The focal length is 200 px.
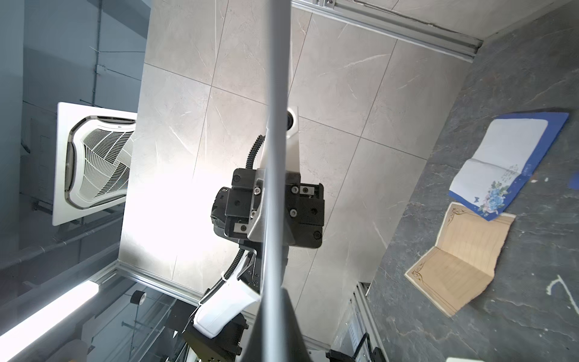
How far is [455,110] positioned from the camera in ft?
1.64

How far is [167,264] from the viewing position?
797 mm

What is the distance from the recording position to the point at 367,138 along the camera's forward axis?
624 millimetres

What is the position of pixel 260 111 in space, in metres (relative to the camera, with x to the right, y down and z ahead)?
(-0.058, -0.209, 0.645)

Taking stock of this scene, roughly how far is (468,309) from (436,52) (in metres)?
0.58

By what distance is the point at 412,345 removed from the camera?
416mm

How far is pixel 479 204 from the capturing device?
14.26 inches

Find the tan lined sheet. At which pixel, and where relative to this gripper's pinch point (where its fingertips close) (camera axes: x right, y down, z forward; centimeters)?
(463, 263), offset (33.0, 8.5, 26.7)

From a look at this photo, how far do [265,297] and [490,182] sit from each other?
0.47 meters

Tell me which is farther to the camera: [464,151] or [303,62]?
[303,62]

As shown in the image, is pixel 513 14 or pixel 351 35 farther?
pixel 351 35

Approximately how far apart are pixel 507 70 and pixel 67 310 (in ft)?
3.98

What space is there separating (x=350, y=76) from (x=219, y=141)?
44.9 cm

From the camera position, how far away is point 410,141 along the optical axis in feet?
2.00

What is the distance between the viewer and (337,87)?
0.61m

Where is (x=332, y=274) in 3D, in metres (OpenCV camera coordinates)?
(0.191, 0.311, 0.726)

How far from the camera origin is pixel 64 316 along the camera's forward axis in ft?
1.92

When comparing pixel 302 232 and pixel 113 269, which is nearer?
pixel 302 232
